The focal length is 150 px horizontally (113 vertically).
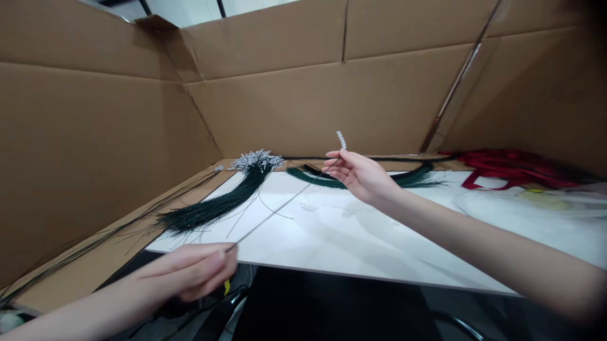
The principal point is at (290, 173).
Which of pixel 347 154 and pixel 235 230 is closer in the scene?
pixel 347 154

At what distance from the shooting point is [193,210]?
14.73 inches

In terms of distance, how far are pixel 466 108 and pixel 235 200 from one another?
829 millimetres

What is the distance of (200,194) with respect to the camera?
500mm

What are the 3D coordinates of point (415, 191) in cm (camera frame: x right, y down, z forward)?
(35.8, 6.9, 42.8)

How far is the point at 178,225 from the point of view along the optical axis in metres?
0.354

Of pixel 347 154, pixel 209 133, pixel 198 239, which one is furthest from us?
pixel 209 133

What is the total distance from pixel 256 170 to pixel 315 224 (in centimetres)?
35.3

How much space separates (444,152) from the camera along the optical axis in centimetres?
59.6

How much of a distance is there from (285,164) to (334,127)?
340mm

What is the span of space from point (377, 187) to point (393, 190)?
0.058 feet

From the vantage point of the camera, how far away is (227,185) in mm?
534

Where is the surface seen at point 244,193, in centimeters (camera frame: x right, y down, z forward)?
(-13.9, 8.1, 45.8)

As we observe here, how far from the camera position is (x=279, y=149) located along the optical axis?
72.8 cm

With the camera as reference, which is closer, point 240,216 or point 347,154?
point 347,154

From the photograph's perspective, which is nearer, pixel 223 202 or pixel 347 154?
pixel 347 154

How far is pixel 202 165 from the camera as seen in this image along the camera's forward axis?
698 millimetres

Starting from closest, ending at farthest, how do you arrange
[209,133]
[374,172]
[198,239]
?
[374,172], [198,239], [209,133]

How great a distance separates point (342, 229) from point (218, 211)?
0.992ft

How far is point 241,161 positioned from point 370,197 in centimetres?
56.8

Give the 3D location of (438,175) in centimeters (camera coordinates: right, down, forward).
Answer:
(45.8, 0.9, 46.1)

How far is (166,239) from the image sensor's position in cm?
34.3

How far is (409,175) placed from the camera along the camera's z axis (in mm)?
470
